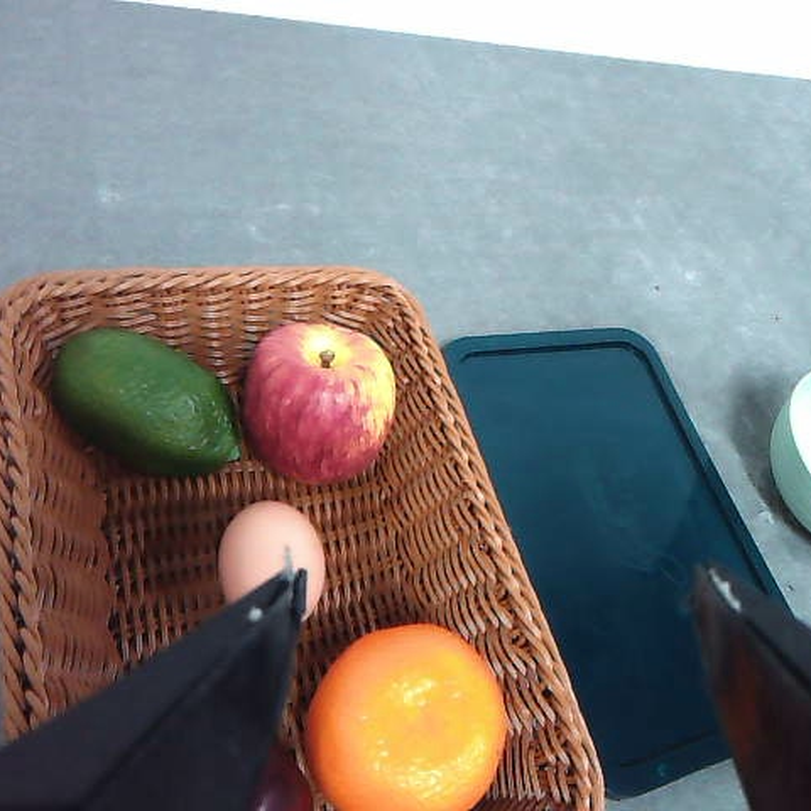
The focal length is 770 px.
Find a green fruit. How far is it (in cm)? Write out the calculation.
Position in the image: (134, 396)
Endpoints: (121, 460), (177, 350)
Apparent span = sqrt((177 - 121)^2 + (460 - 350)^2) = 123 px
Physical span: about 5.5 cm
Distance from the camera = focal length * physical span / apparent span = 770 * 5.5 / 123 = 34.4 cm
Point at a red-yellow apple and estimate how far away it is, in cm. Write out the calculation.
Position in the image: (321, 379)
Endpoints: (292, 477), (342, 328)
Apparent span = sqrt((342 - 292)^2 + (477 - 328)^2) = 157 px
Physical span: about 7.4 cm
Distance from the camera = focal length * physical span / apparent span = 770 * 7.4 / 157 = 36.3 cm
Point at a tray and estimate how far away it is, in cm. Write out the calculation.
Position in the image: (610, 490)
Endpoints: (559, 333), (717, 758)
Apparent span = sqrt((717 - 559)^2 + (758 - 333)^2) = 453 px
Physical span: about 27.0 cm
Distance from the camera = focal length * physical span / apparent span = 770 * 27.0 / 453 = 45.9 cm
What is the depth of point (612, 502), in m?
0.458
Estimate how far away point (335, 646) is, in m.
0.351
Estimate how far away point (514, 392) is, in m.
0.480
